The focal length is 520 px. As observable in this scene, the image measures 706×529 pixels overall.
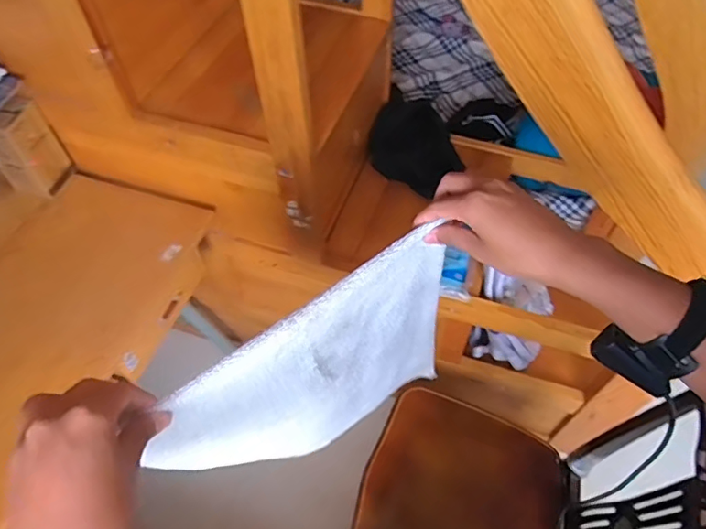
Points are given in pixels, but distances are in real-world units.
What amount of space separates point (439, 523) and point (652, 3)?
107.9 centimetres

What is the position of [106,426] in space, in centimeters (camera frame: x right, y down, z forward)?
(-15.5, 10.3, 34.6)

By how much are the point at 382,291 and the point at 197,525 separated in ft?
3.835

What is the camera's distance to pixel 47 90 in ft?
3.346

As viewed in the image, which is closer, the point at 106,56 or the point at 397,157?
the point at 106,56

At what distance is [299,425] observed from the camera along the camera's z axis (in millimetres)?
619

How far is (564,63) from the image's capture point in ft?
1.936

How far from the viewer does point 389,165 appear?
1312 millimetres

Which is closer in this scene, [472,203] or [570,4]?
[472,203]

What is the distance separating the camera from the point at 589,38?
1.858ft

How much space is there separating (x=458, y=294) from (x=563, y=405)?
0.484 meters

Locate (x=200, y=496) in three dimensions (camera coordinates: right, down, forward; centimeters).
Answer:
(-39.7, 60.8, 141.0)

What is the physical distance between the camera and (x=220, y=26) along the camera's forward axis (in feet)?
3.624

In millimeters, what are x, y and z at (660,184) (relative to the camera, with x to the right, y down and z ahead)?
(409, -107, 666)

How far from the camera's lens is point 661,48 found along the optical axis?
99.8cm

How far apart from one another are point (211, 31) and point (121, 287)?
545 mm

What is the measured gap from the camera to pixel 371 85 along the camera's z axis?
125.8cm

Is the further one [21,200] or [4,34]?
[21,200]

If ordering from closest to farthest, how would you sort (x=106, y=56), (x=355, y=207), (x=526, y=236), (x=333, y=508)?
(x=526, y=236), (x=106, y=56), (x=355, y=207), (x=333, y=508)

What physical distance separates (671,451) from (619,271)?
526mm

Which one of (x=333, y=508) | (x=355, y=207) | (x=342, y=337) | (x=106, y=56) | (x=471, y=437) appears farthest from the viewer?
(x=333, y=508)

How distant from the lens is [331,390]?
59.0 centimetres

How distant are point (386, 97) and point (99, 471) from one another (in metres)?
1.173
